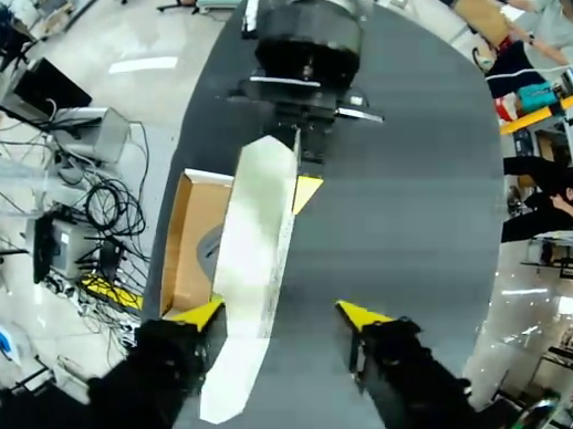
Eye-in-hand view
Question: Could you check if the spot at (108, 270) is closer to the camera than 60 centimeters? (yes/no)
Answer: no

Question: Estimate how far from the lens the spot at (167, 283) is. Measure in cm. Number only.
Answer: 27.0

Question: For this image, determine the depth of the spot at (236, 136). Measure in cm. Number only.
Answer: 31.4

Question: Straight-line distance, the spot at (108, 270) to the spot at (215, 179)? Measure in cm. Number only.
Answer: 100.2

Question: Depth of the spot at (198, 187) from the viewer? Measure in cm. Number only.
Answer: 30.1

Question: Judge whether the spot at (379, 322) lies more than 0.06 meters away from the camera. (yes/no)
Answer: yes

